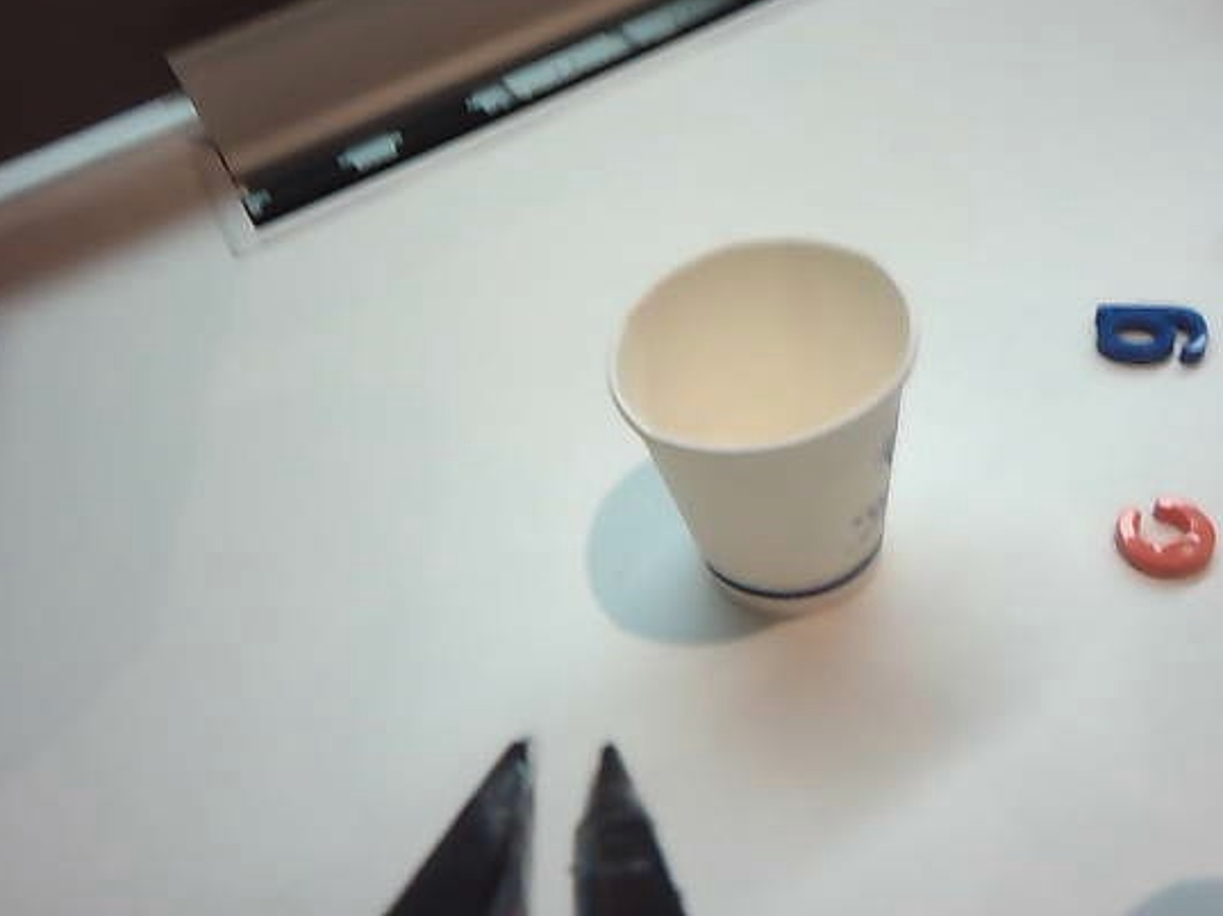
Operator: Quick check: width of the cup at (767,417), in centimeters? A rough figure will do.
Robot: 7 centimeters.
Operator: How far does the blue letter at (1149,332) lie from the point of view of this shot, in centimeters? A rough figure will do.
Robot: 33 centimeters.
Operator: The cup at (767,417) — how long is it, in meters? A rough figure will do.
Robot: 0.09 meters.
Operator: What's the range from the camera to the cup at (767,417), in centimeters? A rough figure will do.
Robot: 29 centimeters.
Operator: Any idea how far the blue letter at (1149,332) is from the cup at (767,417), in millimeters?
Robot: 133 millimeters.
